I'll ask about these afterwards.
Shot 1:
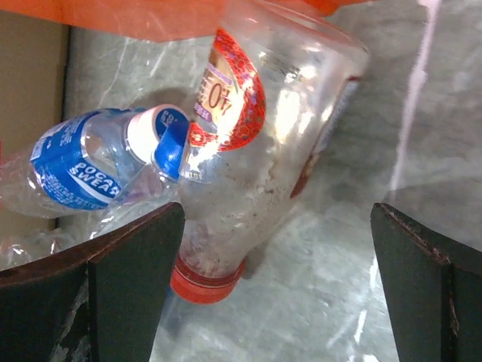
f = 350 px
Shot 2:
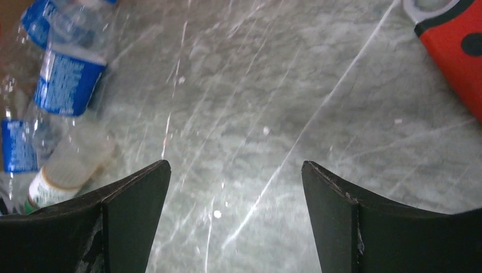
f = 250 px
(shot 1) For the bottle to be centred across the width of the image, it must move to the right.
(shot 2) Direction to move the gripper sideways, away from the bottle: right.
